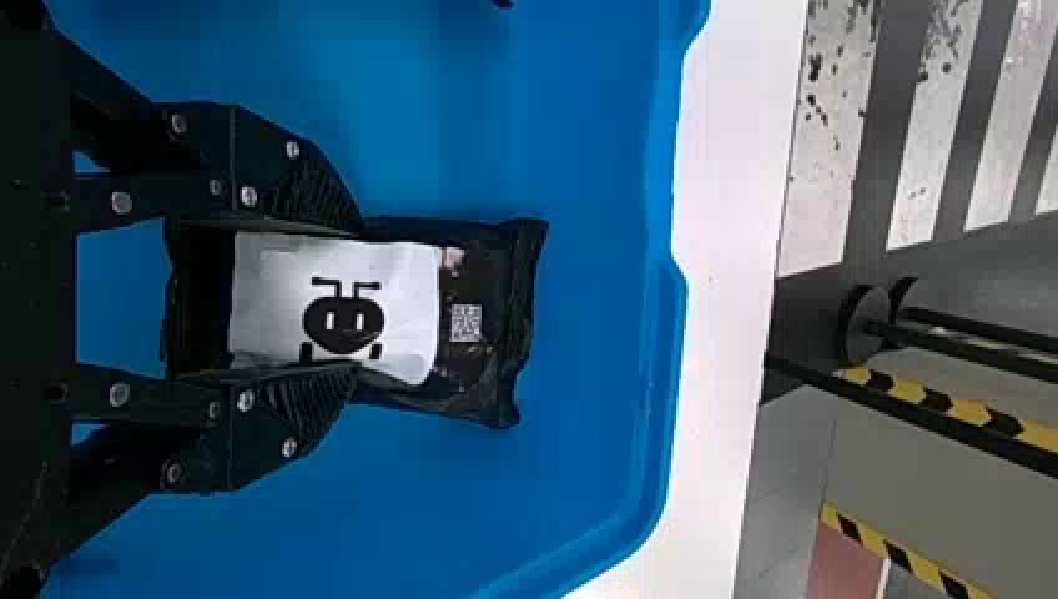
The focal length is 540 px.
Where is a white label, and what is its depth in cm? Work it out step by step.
Position in the image: (335, 298)
Opposite edges: (234, 301), (438, 315)
Span in pixels = √((438 − 234)² + (315 − 301)²) = 204 px
Real span ≈ 6.7 cm
Depth = focal length × real span / span in pixels = 540 × 6.7 / 204 = 17.7 cm
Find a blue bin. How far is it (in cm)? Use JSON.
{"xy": [487, 113], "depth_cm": 21.9}
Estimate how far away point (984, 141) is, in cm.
236.1
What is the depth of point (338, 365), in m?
0.180
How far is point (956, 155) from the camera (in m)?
2.241
